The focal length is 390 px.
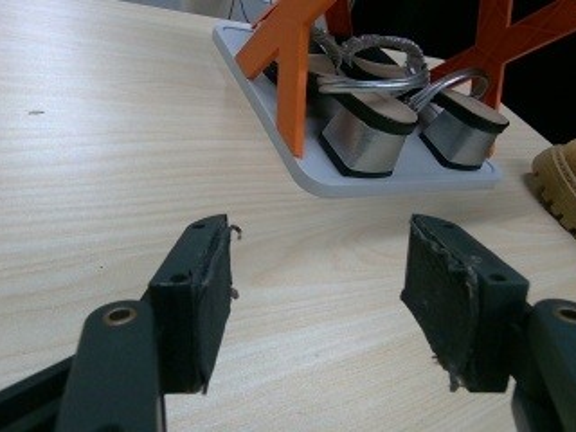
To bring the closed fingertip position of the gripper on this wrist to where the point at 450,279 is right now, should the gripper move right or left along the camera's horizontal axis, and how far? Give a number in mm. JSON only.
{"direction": "right", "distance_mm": 23}

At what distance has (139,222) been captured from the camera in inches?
8.36

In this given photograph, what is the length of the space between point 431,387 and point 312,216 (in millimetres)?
125

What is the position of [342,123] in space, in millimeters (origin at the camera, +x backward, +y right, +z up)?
(-290, 41, 69)

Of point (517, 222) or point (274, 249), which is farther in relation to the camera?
point (517, 222)

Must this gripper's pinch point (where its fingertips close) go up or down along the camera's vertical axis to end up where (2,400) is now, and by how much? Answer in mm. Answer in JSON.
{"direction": "down", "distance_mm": 21}

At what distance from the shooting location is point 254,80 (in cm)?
35.0

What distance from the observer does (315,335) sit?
0.667 feet

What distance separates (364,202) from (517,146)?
30.9 centimetres

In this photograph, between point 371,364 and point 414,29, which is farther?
point 414,29

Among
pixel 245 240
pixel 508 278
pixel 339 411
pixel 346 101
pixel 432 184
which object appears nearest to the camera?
pixel 508 278

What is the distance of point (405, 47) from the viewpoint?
436 millimetres

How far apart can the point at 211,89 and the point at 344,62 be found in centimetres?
16.5

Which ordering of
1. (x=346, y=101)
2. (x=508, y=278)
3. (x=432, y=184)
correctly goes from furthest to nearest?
(x=432, y=184) → (x=346, y=101) → (x=508, y=278)

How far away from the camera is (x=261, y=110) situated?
0.326 meters

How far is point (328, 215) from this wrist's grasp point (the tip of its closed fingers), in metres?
0.165

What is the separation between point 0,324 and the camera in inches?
6.00

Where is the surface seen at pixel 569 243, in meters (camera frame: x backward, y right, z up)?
(-0.363, 0.264, -0.026)

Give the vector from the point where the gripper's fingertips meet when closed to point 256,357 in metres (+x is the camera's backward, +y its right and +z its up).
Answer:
(-0.070, -0.025, -0.060)

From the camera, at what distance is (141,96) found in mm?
296

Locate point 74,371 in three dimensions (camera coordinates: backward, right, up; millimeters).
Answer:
(-55, -31, -22)

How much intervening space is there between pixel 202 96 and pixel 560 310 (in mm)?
309

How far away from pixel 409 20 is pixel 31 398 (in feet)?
4.812

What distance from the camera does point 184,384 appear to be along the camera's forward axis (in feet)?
0.246

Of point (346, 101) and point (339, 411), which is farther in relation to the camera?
point (346, 101)

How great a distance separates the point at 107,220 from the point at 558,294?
13.10 inches

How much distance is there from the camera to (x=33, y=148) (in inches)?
8.76
